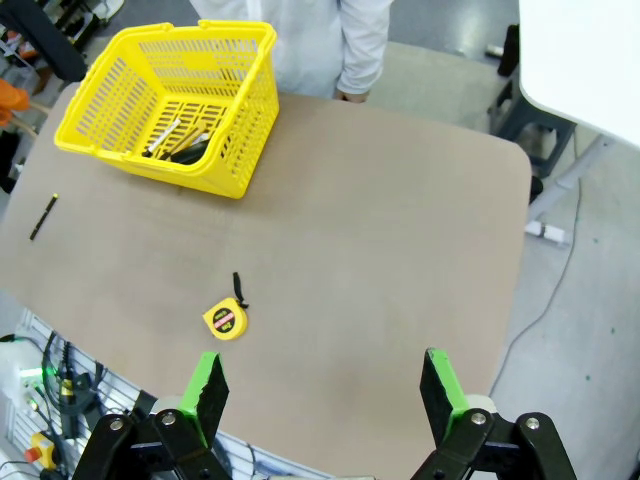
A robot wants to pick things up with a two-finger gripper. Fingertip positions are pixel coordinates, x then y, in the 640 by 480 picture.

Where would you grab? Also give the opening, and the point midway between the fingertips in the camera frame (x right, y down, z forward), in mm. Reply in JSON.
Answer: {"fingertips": [[228, 346], [235, 292]], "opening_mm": 85, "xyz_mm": [-138, 108, 548]}

